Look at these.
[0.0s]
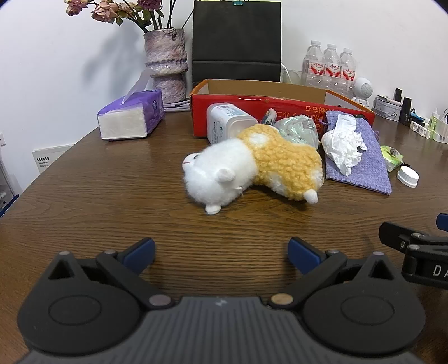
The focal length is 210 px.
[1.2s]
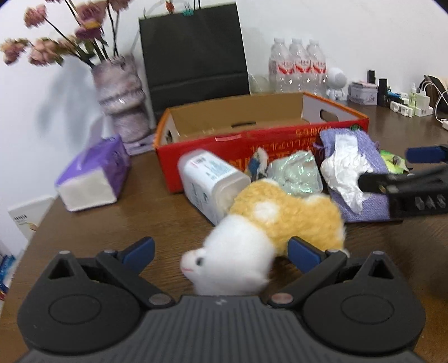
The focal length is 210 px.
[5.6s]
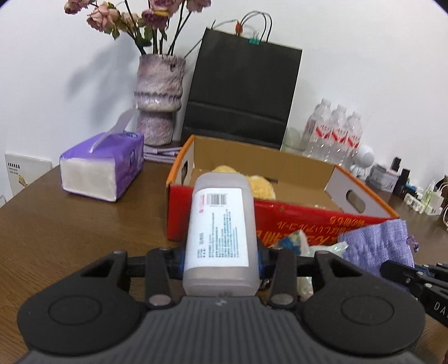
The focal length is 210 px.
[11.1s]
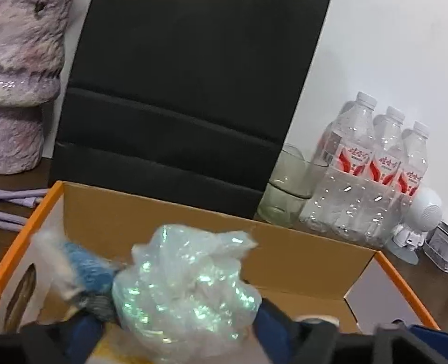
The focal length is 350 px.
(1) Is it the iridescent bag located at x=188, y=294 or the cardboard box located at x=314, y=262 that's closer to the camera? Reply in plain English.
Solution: For the iridescent bag located at x=188, y=294 versus the cardboard box located at x=314, y=262, closer to the camera is the iridescent bag.
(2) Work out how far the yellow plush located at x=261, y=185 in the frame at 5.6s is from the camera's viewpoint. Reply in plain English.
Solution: The z-distance from the camera to the yellow plush located at x=261, y=185 in the frame at 5.6s is 29.0 centimetres.
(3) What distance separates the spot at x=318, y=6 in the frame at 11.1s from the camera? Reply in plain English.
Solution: The camera depth at the spot at x=318, y=6 in the frame at 11.1s is 35.1 centimetres.
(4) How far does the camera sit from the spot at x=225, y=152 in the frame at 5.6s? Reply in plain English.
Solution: Along the camera's viewing axis, the spot at x=225, y=152 in the frame at 5.6s is 41.5 centimetres out.
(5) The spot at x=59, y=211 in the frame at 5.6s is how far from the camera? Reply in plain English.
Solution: The depth of the spot at x=59, y=211 in the frame at 5.6s is 22.2 centimetres.
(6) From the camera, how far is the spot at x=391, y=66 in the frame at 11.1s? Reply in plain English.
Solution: The z-distance from the camera to the spot at x=391, y=66 in the frame at 11.1s is 50.6 centimetres.
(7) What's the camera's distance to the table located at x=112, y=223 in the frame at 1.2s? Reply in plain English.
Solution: From where the picture was taken, the table located at x=112, y=223 in the frame at 1.2s is about 25.2 centimetres away.
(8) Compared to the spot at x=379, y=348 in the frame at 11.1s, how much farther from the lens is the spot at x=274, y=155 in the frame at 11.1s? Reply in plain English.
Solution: The offset in depth of the spot at x=274, y=155 in the frame at 11.1s relative to the spot at x=379, y=348 in the frame at 11.1s is 33.1 centimetres.
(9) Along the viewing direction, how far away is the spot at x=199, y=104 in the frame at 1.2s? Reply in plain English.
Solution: In camera coordinates, the spot at x=199, y=104 in the frame at 1.2s has a depth of 40.5 centimetres.
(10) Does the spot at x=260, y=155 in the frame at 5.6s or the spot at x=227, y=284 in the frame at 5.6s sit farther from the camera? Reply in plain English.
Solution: Of the two, the spot at x=260, y=155 in the frame at 5.6s and the spot at x=227, y=284 in the frame at 5.6s, the farther is the spot at x=260, y=155 in the frame at 5.6s.
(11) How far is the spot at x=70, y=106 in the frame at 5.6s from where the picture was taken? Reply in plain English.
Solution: The spot at x=70, y=106 in the frame at 5.6s is at a depth of 56.4 centimetres.
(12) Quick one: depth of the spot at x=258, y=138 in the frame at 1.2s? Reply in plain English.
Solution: Looking through the camera, the spot at x=258, y=138 in the frame at 1.2s is about 24.7 centimetres away.
